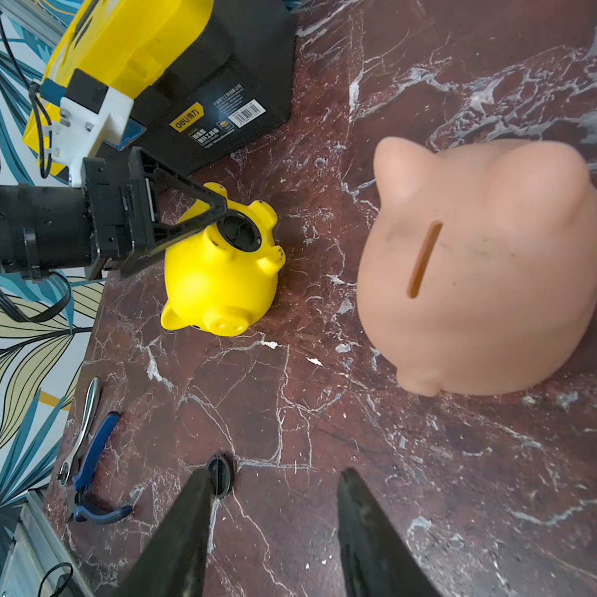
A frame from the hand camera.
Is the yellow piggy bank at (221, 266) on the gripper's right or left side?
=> The answer is left.
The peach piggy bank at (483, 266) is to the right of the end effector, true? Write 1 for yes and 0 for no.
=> 1
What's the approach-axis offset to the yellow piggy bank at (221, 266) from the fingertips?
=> Around 17.5 centimeters to go.
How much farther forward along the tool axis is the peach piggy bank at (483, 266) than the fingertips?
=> It's 5.9 centimeters.
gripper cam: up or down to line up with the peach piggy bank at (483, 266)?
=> Move up in the image.
